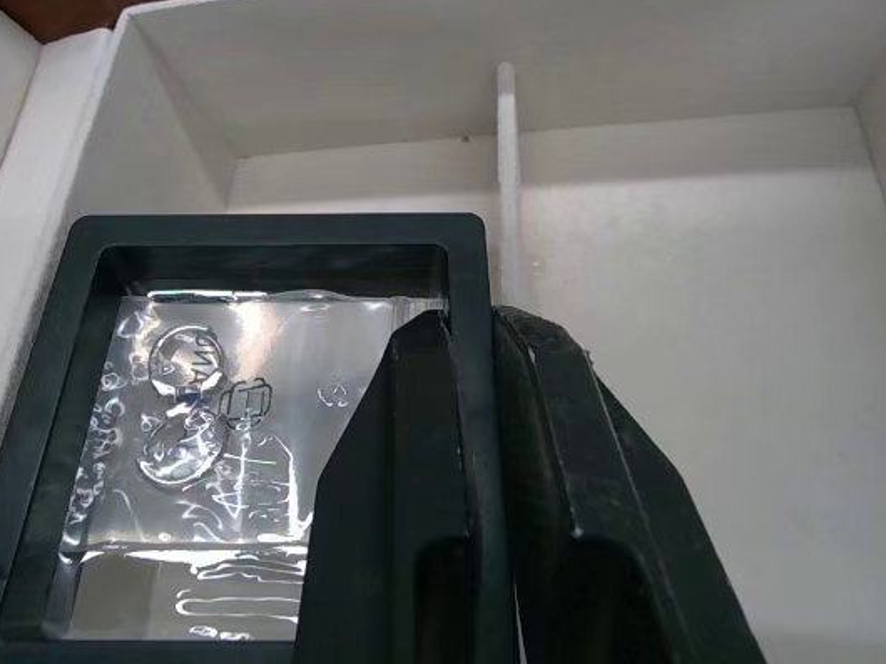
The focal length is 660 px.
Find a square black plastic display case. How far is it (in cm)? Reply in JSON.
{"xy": [351, 255], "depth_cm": 10.3}
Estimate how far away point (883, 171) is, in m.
0.137
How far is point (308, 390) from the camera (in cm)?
9.9
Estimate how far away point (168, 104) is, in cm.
14.4
